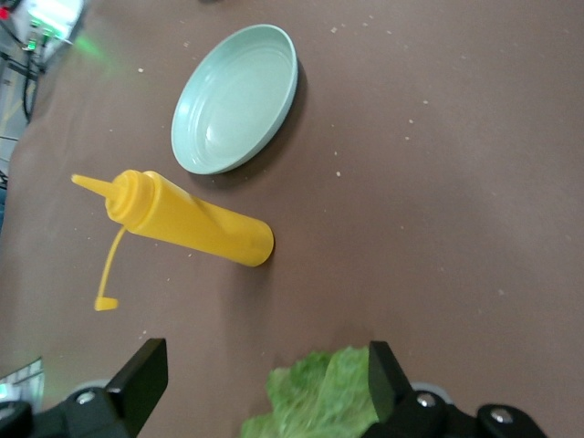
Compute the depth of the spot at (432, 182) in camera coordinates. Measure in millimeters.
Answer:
271 millimeters
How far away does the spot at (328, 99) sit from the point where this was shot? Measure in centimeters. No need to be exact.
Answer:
36 centimeters
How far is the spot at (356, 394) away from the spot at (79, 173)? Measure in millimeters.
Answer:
652 millimeters
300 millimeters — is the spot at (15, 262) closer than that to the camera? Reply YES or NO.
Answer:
NO
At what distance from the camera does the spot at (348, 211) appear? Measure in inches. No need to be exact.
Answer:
12 inches
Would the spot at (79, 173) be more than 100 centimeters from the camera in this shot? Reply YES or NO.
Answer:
NO
